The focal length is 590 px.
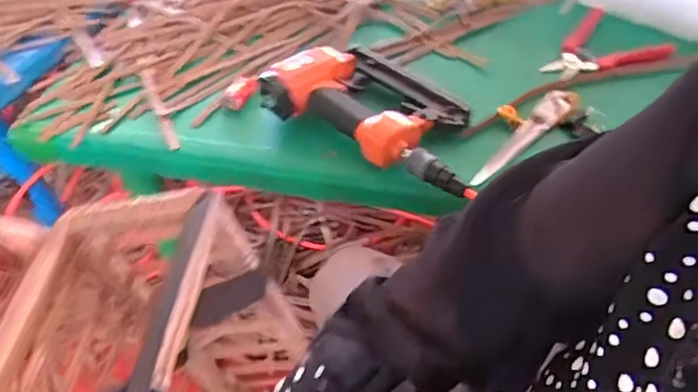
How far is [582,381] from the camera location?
28.3 cm

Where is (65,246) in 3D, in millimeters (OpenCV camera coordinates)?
(-209, 37, 435)

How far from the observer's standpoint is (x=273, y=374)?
0.642 metres

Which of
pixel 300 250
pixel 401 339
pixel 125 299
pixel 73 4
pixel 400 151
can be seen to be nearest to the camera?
pixel 401 339

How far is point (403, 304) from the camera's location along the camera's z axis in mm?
338

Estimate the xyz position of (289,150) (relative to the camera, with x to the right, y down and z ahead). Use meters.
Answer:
(-0.069, -0.053, 0.687)

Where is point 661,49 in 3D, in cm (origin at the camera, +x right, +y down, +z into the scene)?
(37.6, -17.6, 71.0)

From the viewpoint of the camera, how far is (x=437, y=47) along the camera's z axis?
0.792 metres

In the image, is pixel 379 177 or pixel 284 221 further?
pixel 284 221

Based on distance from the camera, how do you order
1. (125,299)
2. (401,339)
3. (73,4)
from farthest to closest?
(73,4) → (125,299) → (401,339)

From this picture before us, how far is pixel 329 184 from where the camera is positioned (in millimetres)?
670

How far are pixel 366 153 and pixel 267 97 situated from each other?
0.475ft

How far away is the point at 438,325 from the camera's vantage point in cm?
33.6

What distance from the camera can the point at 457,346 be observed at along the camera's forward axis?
0.339 meters

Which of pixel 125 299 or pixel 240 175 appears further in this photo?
pixel 240 175

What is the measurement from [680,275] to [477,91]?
60.9 centimetres

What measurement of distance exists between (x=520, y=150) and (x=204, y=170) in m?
0.367

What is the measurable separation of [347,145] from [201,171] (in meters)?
0.185

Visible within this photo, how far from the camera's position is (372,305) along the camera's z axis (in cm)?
36.0

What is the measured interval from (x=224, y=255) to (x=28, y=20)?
2.188ft

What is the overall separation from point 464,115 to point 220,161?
0.289m

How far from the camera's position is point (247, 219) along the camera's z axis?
125.7cm

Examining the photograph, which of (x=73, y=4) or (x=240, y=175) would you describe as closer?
(x=240, y=175)
